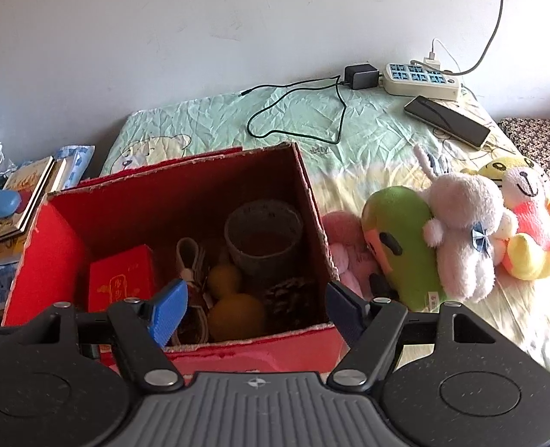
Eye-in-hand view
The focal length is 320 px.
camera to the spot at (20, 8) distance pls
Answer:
40.3 centimeters.
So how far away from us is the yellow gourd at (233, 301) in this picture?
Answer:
29.2 centimeters.
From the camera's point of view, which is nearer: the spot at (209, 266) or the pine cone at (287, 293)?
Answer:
The pine cone at (287, 293).
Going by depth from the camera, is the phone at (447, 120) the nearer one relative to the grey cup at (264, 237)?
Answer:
No.
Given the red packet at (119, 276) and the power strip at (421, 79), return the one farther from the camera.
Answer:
The power strip.
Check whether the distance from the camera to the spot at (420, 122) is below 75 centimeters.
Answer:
Yes.
